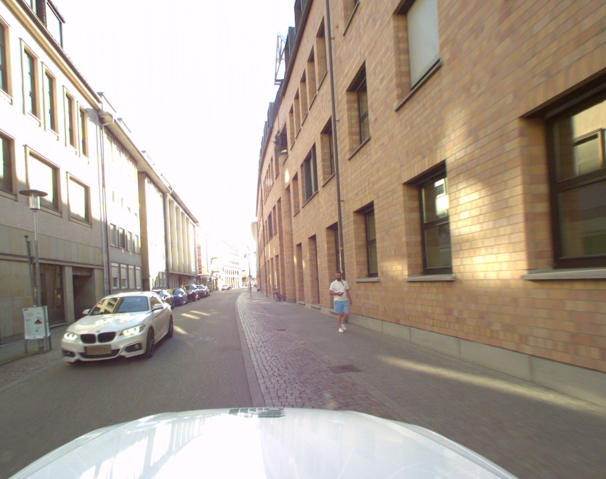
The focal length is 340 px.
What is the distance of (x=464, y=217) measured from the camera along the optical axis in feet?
20.2

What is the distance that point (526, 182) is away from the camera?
518 cm

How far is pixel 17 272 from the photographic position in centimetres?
1050

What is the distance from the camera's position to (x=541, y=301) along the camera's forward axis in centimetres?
475

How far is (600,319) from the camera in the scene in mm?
4079

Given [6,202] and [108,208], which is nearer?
[6,202]

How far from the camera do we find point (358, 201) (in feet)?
34.7

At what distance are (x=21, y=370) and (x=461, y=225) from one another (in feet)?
29.2

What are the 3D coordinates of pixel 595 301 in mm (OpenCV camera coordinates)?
(3113, 690, 4142)

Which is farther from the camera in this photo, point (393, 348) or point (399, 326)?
point (399, 326)

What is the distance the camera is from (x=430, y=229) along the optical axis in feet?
26.6

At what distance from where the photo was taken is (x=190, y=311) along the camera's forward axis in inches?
719

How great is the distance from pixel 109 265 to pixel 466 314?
749 inches

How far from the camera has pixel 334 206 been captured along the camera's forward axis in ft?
41.6

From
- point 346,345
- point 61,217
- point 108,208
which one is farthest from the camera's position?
point 108,208

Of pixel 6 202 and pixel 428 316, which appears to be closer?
pixel 428 316

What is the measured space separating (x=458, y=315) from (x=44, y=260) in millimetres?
14272

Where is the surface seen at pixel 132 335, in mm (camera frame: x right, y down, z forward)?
(-3506, 1922, 6349)

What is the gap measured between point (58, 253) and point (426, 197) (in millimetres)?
14262

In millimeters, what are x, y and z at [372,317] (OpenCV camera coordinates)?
(1887, 2174, 9716)

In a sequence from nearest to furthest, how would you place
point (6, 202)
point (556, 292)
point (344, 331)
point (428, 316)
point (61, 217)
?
point (556, 292), point (428, 316), point (344, 331), point (6, 202), point (61, 217)

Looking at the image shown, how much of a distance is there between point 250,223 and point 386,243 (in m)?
62.8

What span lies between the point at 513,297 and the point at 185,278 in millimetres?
46278
